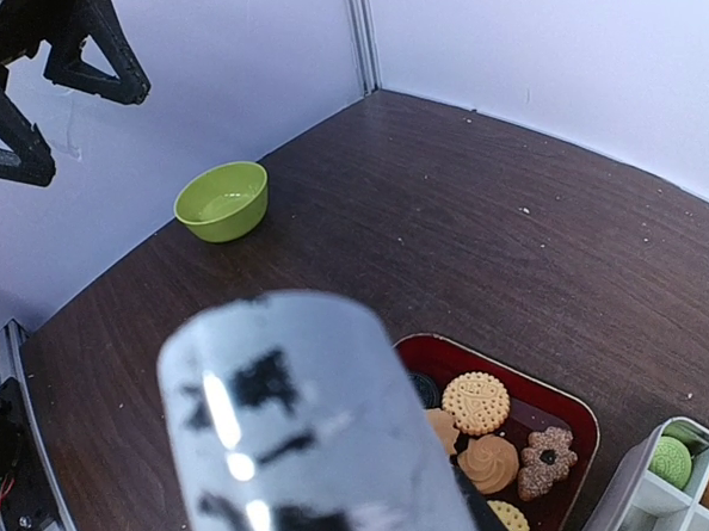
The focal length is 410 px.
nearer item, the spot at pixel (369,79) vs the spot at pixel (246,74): the spot at pixel (246,74)
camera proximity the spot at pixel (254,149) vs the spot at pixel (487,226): the spot at pixel (487,226)
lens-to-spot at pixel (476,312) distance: 331 mm
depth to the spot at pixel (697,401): 227 mm
